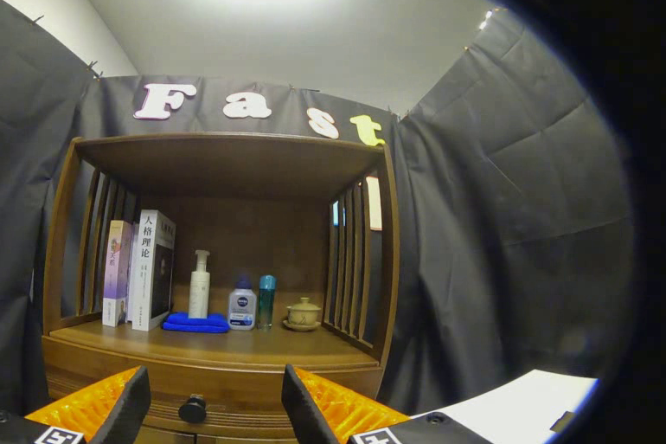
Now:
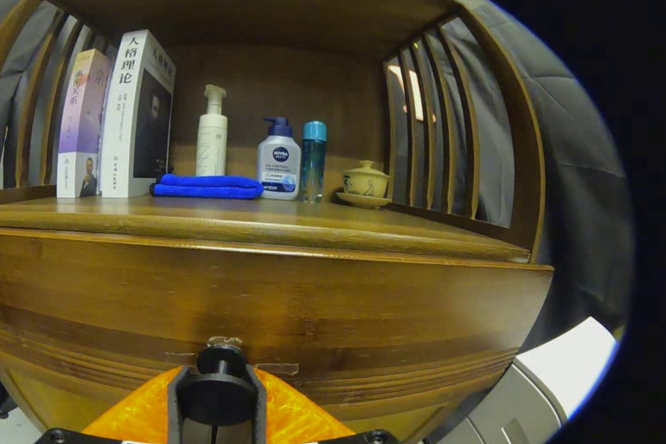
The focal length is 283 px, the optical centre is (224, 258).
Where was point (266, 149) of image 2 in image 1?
[233, 298]
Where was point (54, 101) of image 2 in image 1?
[97, 251]
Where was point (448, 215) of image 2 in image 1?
[349, 336]
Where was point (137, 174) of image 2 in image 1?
[153, 315]
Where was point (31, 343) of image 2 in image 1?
hidden
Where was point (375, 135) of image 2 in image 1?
[318, 268]
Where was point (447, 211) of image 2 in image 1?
[350, 333]
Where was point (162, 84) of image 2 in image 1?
[167, 246]
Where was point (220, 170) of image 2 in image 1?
[204, 312]
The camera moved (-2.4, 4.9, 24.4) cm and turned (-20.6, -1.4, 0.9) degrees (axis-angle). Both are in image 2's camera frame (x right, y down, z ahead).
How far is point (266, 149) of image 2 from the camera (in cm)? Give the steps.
Same point in image 1: (233, 298)
Lens distortion: too large to triangulate
Depth ≈ 36.5 cm
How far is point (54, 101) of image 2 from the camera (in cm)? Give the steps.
Same point in image 1: (97, 251)
Lens distortion: too large to triangulate
Depth ≈ 27.9 cm
